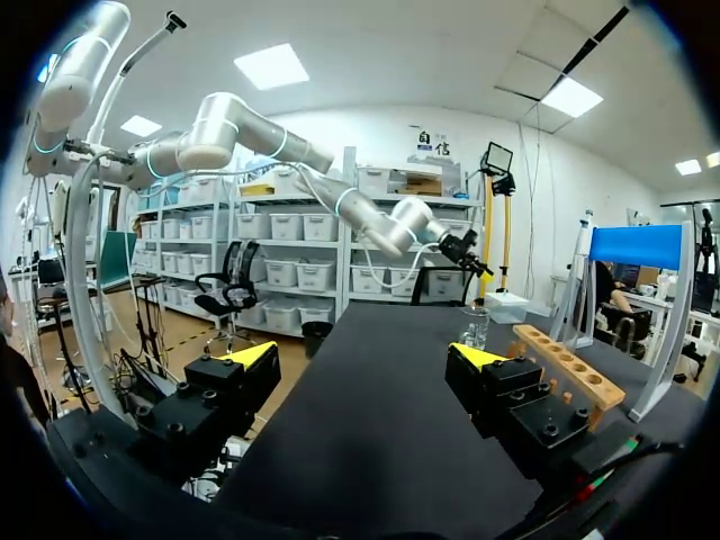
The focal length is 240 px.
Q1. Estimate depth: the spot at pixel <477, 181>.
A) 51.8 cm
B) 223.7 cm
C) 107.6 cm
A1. B

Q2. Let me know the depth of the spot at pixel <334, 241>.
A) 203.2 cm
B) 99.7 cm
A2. A

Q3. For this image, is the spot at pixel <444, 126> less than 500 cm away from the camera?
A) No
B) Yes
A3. B

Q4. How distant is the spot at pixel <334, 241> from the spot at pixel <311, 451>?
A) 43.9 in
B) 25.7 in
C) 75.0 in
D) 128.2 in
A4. C

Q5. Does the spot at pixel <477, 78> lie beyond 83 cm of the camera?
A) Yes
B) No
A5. A

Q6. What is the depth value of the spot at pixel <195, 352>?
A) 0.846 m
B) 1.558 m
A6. B

